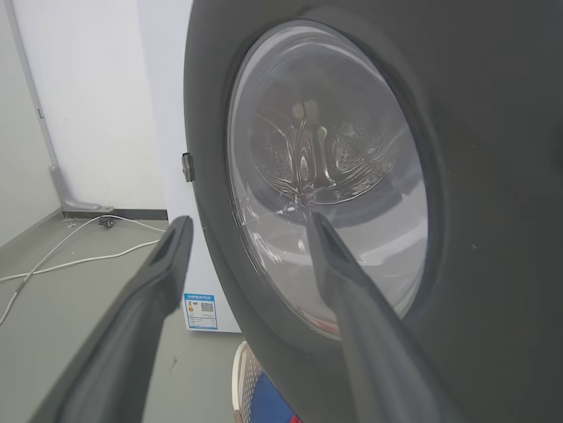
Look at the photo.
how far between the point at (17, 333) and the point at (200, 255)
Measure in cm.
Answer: 57.3 cm
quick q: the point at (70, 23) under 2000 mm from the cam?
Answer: yes
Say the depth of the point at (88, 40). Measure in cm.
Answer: 88.8 cm
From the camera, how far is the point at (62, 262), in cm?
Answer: 94.0 cm
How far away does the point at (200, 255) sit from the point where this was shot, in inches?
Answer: 22.6 in
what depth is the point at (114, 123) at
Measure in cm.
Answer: 102.0 cm
